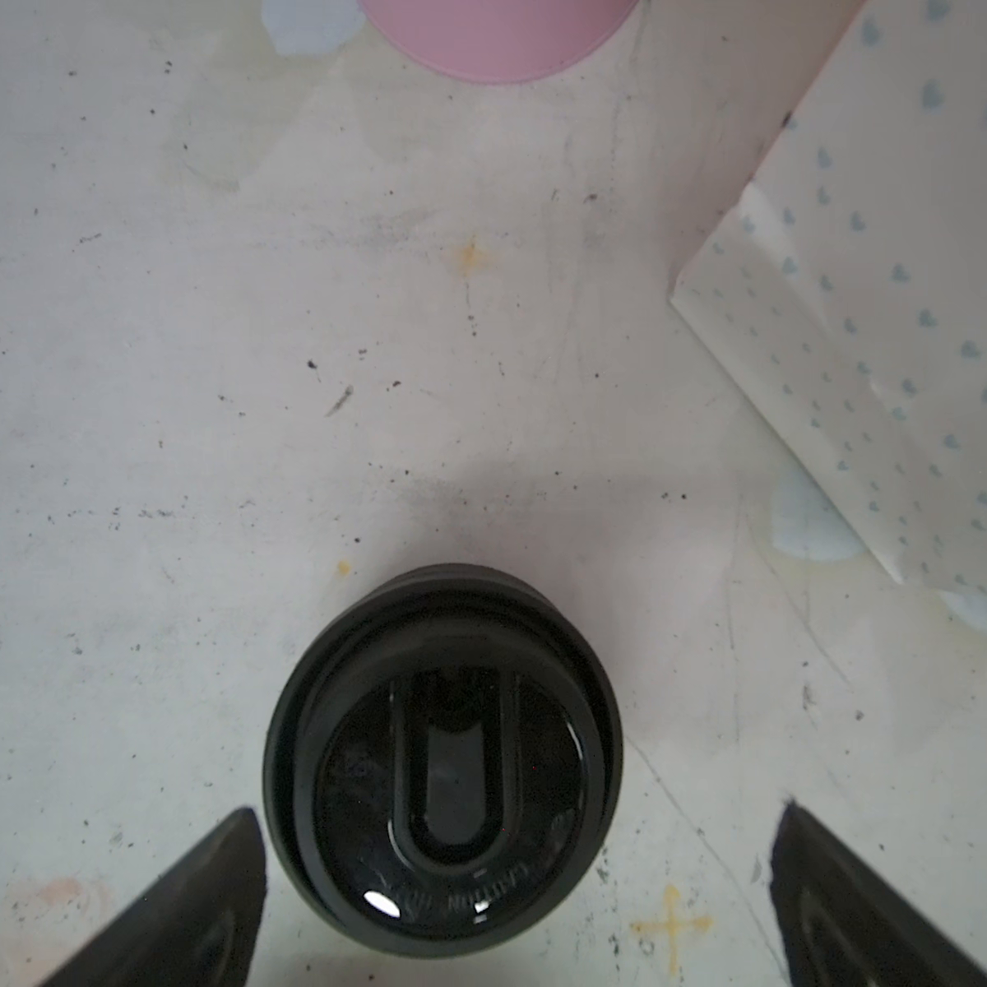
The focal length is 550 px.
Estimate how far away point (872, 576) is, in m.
0.177
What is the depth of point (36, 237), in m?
0.179
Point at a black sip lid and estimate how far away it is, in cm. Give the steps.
Position in the image: (442, 752)
Endpoints: (316, 640), (567, 891)
Apparent span = √((567 - 316)² + (891 - 640)²) = 355 px
Actual span ≈ 8.1 cm
Depth = focal length × actual span / apparent span = 550 × 8.1 / 355 = 12.5 cm
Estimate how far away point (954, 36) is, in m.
0.071
